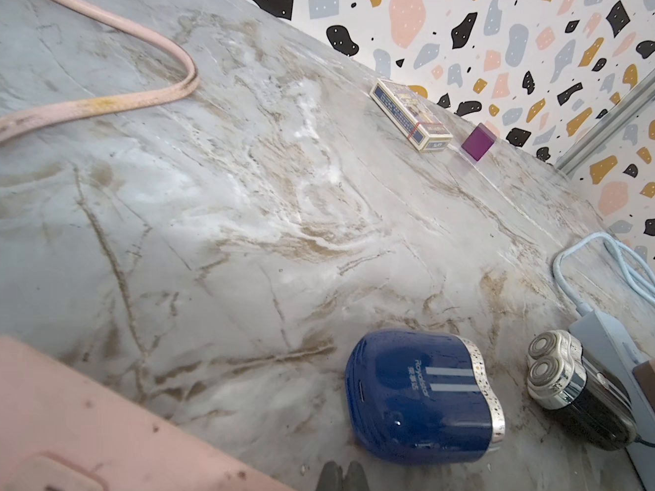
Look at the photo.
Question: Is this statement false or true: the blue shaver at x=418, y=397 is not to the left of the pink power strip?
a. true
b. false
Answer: a. true

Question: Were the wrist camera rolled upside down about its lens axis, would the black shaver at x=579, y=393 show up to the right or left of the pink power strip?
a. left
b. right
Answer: a. left

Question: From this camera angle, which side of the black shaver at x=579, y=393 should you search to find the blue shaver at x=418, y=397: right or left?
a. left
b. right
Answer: a. left

